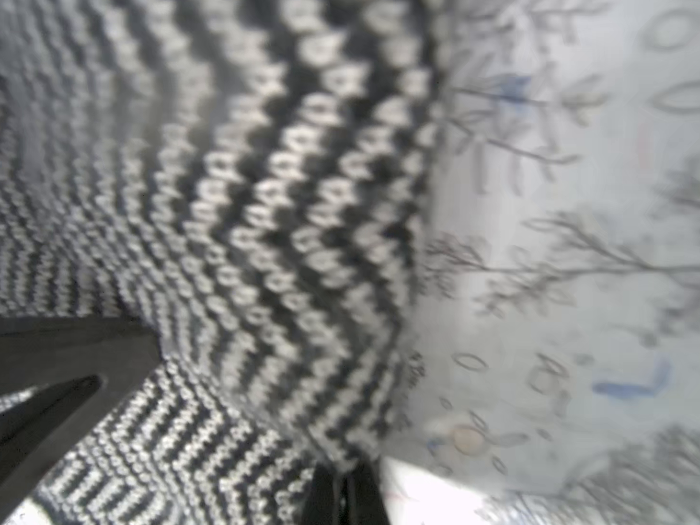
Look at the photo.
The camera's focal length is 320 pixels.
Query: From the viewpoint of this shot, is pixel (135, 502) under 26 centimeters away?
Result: yes
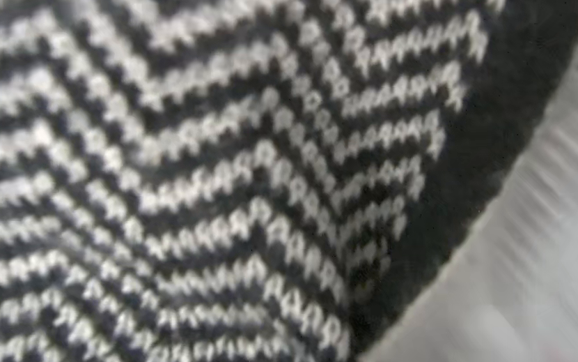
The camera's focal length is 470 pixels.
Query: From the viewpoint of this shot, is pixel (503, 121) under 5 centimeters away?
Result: no
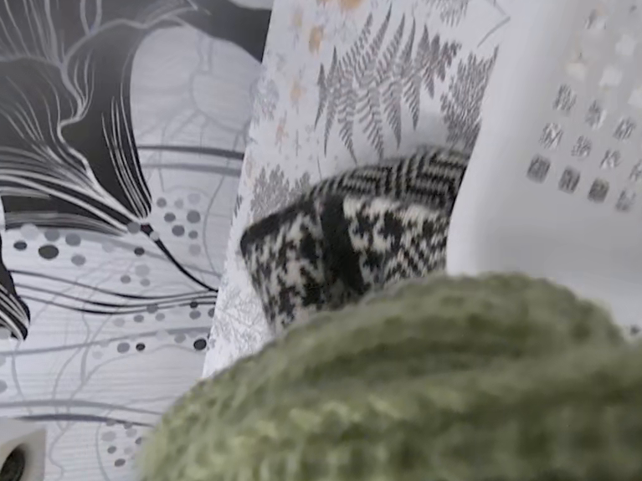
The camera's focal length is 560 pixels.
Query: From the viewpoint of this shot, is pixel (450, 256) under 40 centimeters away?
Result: yes
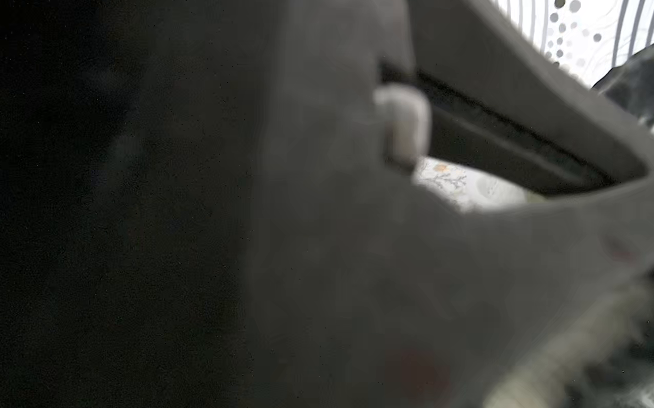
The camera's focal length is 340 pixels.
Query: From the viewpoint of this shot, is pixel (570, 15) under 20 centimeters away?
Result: no
